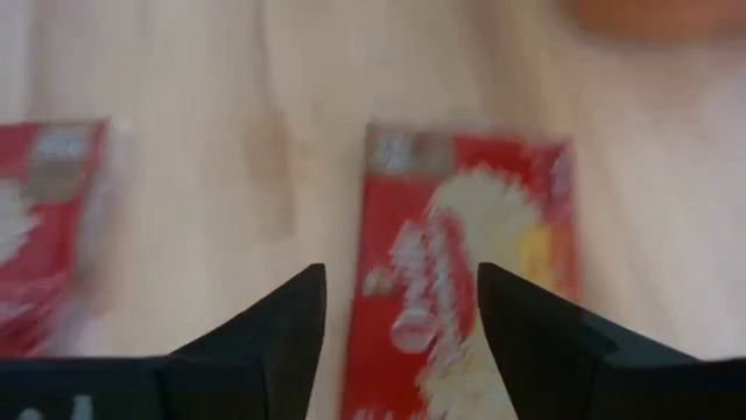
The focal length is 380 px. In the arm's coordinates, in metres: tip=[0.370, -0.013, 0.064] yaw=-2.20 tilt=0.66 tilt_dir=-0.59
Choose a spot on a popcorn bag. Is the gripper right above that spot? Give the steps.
Popcorn bag: pixel (55, 152)
Where the gripper would land: (398, 296)
Gap right in the image ≈ -0.171 m
Gap up in the image ≈ 0.071 m
Image right, in the arm's axes = (cos(yaw), sin(yaw)) = (cos(-2.20), sin(-2.20)) = (-0.589, -0.808)
Image up, in the arm's axes = (-sin(yaw), cos(yaw)) = (0.808, -0.589)
Move = gap right × image right + gap up × image up = -0.171 × (-0.589, -0.808) + 0.071 × (0.808, -0.589) = (0.158, 0.096) m
New position = tip + move = (0.370, -0.013) + (0.158, 0.096) = (0.528, 0.083) m
Distance to move = √(0.158² + 0.096²) = 0.185 m
Lined up (within 0.02 m)? 0.185 ≥ 0.02, so no
